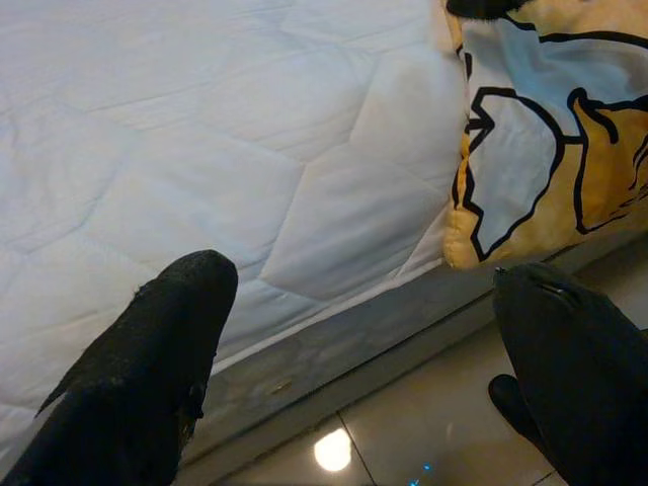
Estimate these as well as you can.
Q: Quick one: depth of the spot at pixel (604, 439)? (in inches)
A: 2.6 in or so.
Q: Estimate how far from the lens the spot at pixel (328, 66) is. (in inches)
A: Approximately 11.6 in.
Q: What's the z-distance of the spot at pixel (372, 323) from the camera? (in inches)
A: Roughly 14.8 in.
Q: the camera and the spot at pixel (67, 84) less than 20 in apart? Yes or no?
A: Yes.
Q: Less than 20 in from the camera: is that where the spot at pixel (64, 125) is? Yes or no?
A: Yes.
